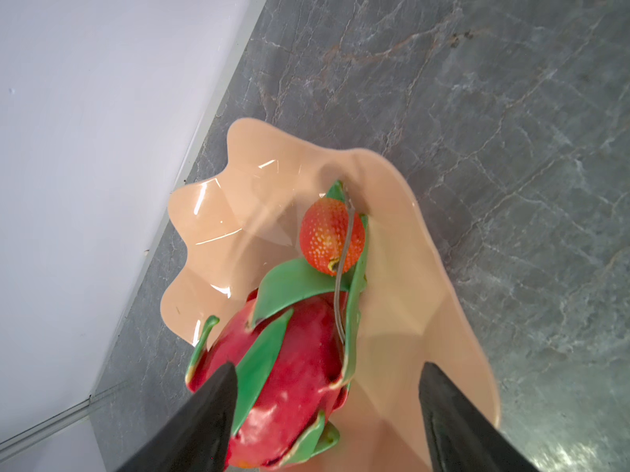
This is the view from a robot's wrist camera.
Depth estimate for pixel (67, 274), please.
15.6 inches
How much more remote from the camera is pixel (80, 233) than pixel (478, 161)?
8.3 inches
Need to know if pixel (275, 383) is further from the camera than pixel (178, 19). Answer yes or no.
No
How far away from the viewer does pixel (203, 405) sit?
2.9 inches
